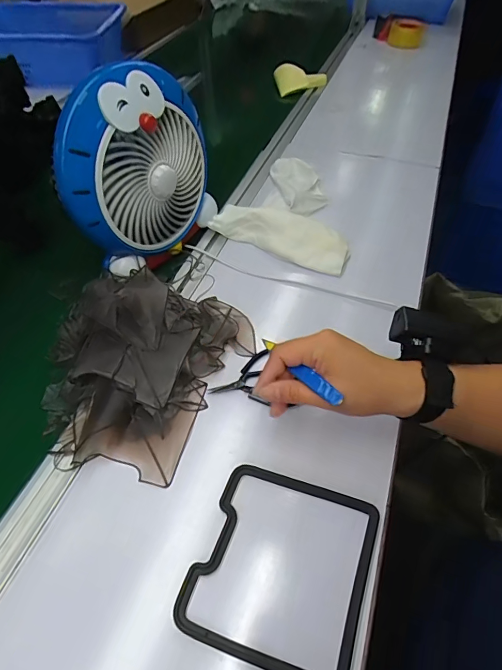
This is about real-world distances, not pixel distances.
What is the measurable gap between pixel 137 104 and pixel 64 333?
28.2 centimetres

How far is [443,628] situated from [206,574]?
199 millimetres

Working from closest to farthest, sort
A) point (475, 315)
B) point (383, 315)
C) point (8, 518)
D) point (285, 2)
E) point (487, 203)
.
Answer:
point (8, 518), point (383, 315), point (475, 315), point (487, 203), point (285, 2)

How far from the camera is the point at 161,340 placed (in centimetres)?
47.6

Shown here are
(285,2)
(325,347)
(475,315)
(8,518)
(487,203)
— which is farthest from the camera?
(285,2)

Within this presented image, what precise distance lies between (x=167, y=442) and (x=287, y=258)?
31.8 centimetres

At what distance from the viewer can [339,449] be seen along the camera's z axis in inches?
16.33

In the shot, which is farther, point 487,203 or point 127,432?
point 487,203

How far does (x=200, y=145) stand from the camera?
57.3 cm

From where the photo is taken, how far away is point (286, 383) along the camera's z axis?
0.366m

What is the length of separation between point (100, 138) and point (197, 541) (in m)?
0.431

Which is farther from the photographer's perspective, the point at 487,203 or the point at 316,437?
the point at 487,203

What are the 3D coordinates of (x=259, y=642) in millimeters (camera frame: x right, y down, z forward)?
(6, 245, 326)

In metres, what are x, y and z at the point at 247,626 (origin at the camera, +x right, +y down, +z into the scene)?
(-0.003, 0.237, 0.334)

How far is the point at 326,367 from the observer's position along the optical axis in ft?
1.148

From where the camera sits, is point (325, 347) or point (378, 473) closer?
point (325, 347)

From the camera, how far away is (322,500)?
397 mm

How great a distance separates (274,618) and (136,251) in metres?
0.442

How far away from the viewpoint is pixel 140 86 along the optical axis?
1.538 feet

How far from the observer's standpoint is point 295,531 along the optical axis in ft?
1.248

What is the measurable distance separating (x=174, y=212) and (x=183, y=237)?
52 millimetres

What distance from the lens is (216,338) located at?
504mm

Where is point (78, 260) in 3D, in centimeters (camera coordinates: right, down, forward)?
(-29.9, -12.9, 71.1)
